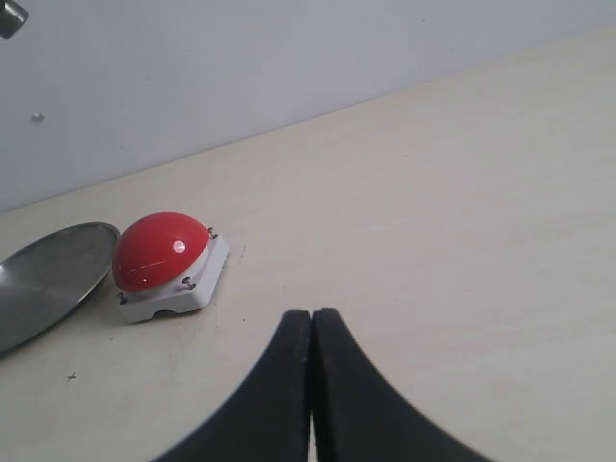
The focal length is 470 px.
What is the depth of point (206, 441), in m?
0.064
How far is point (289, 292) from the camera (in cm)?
40.9
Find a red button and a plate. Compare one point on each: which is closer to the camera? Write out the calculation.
Red button: at (164, 243), depth ≈ 42.2 cm
Plate: at (50, 276), depth ≈ 57.3 cm
Compare the depths: 42.2 < 57.3
Answer: red button
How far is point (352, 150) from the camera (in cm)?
57.4
